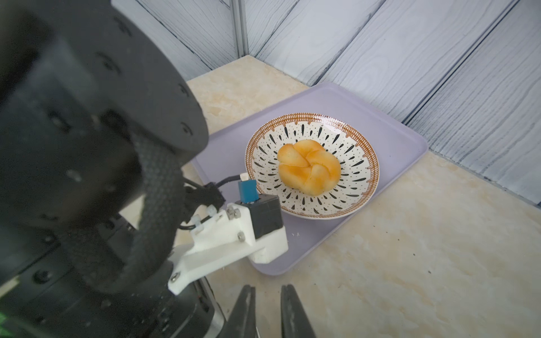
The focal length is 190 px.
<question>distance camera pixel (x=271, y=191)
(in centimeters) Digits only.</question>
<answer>27.0</answer>
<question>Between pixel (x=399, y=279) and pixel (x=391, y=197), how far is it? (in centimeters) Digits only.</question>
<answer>11.1</answer>
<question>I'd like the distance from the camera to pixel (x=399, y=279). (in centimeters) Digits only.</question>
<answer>22.9</answer>
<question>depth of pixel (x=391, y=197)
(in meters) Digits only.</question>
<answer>0.290</answer>
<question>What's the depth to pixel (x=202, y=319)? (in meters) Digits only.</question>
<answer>0.101</answer>
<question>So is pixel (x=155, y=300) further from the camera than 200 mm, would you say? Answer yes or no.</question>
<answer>No.</answer>
